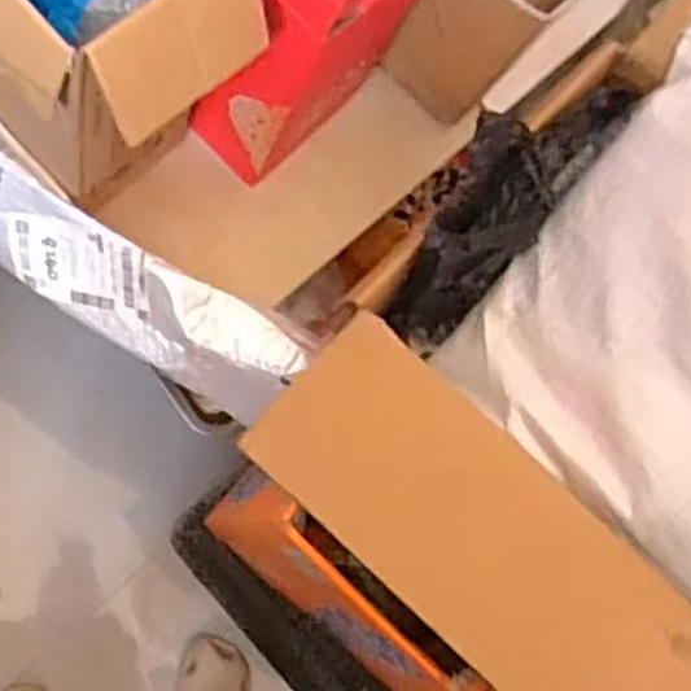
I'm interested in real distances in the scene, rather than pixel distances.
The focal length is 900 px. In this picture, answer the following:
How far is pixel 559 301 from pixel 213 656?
2.462 feet

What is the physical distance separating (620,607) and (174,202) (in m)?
0.503

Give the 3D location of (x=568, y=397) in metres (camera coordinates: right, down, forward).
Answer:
(0.152, 0.041, 0.688)

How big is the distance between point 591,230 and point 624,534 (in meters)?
0.215

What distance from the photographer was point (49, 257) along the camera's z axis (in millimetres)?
741

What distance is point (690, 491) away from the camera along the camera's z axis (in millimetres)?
651

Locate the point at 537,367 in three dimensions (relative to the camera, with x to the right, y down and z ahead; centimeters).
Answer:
(13.3, 2.0, 69.9)

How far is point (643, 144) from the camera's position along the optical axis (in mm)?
696

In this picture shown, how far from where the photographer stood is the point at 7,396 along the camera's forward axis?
1.725 m

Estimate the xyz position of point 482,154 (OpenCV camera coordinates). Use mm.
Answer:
(89, -129, 687)

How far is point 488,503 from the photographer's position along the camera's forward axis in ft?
2.277

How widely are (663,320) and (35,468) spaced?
1440 millimetres

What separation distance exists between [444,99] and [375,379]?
1.022 ft

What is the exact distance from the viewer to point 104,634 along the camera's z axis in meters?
2.052

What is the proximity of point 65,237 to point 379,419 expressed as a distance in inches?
11.65

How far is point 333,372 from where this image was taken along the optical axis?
67.7cm

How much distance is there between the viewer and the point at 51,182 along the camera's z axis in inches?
28.38

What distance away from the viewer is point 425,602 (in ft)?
2.308
